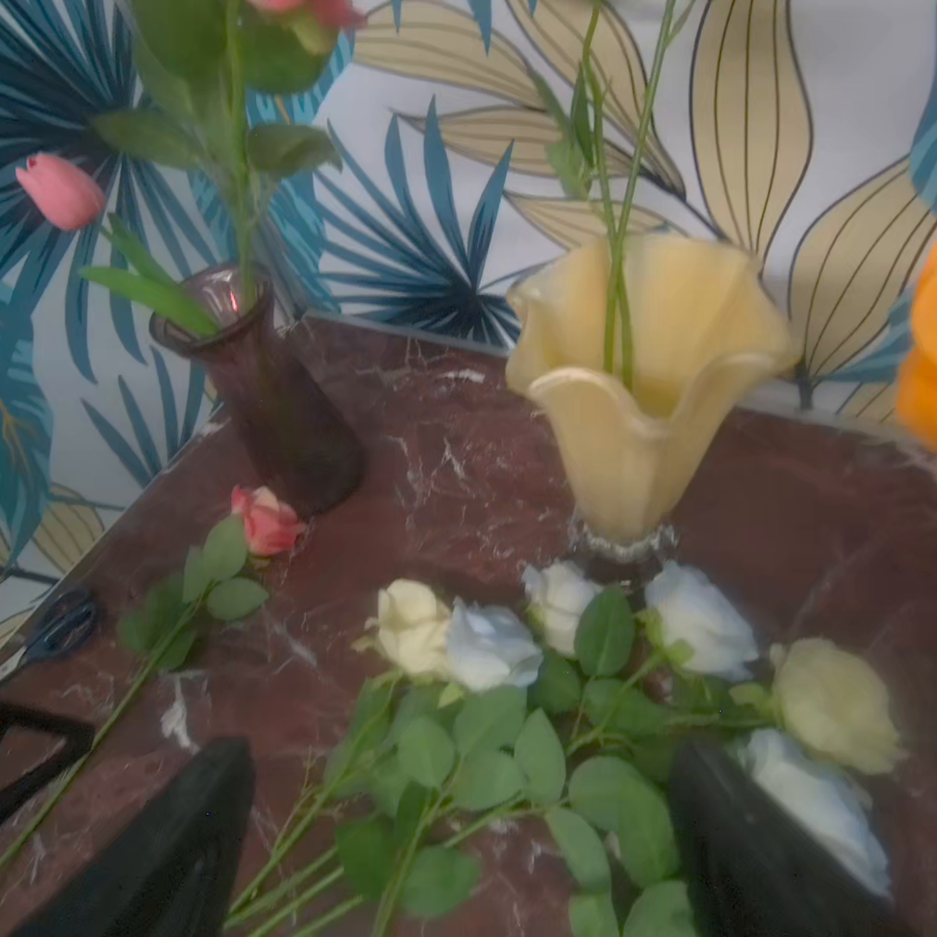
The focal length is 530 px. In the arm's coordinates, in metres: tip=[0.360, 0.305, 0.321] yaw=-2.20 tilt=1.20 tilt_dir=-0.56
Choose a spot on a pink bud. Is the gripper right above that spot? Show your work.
Pink bud: at (59, 187)
Spot straight below the gripper: (551, 907)
Offset right in the image ≈ -0.261 m
Offset up in the image ≈ 0.322 m
Image right, in the arm's axes = (cos(yaw), sin(yaw)) = (cos(-2.20), sin(-2.20)) = (-0.589, -0.808)
Image up, in the arm's axes = (-sin(yaw), cos(yaw)) = (0.808, -0.589)
Move = offset right · image right + offset up · image up = -0.261 · (-0.589, -0.808) + 0.322 · (0.808, -0.589) = (0.414, 0.021) m
Goal = tip + move = (0.360, 0.305) + (0.414, 0.021) = (0.774, 0.326) m
Length of the move = √(0.414² + 0.021²) = 0.415 m
Lined up (within 0.02 m)? 0.415 ≥ 0.02, so no
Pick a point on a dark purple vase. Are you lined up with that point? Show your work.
Dark purple vase: at (304, 447)
Spot straight below the gripper: (551, 907)
Offset right in the image ≈ -0.187 m
Offset up in the image ≈ 0.308 m
Image right, in the arm's axes = (cos(yaw), sin(yaw)) = (cos(-2.20), sin(-2.20)) = (-0.589, -0.808)
Image up, in the arm's axes = (-sin(yaw), cos(yaw)) = (0.808, -0.589)
Move = offset right · image right + offset up · image up = -0.187 · (-0.589, -0.808) + 0.308 · (0.808, -0.589) = (0.359, -0.030) m
Goal = tip + move = (0.360, 0.305) + (0.359, -0.030) = (0.719, 0.275) m
Length of the move = √(0.359² + (-0.030)²) = 0.360 m
Lined up (within 0.02 m)? 0.360 ≥ 0.02, so no
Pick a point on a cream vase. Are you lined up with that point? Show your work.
Cream vase: at (710, 329)
Spot straight below the gripper: (551, 907)
Offset right in the image ≈ 0.131 m
Offset up in the image ≈ 0.235 m
Image right, in the arm's axes = (cos(yaw), sin(yaw)) = (cos(-2.20), sin(-2.20)) = (-0.589, -0.808)
Image up, in the arm's axes = (-sin(yaw), cos(yaw)) = (0.808, -0.589)
Move = offset right · image right + offset up · image up = 0.131 · (-0.589, -0.808) + 0.235 · (0.808, -0.589) = (0.113, -0.244) m
Goal = tip + move = (0.360, 0.305) + (0.113, -0.244) = (0.473, 0.061) m
Length of the move = √(0.113² + (-0.244)²) = 0.269 m
Lined up (within 0.02 m)? 0.269 ≥ 0.02, so no
